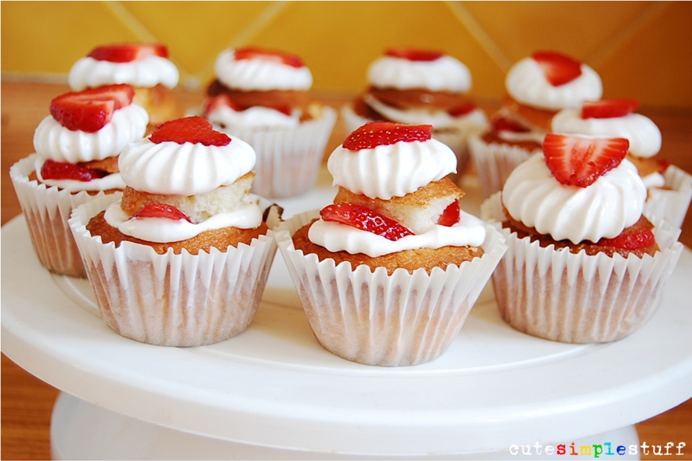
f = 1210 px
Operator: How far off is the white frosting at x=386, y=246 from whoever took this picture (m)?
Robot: Around 0.376 m.
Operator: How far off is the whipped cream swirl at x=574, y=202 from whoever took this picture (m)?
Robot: Around 0.402 m.
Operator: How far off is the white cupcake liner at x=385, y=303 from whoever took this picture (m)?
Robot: Around 0.382 m.
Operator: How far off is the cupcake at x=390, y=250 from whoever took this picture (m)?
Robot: Around 0.377 m.
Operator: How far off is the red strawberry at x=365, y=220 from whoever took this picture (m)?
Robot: Around 0.378 m.
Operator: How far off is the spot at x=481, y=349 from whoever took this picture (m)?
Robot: Around 0.396 m.
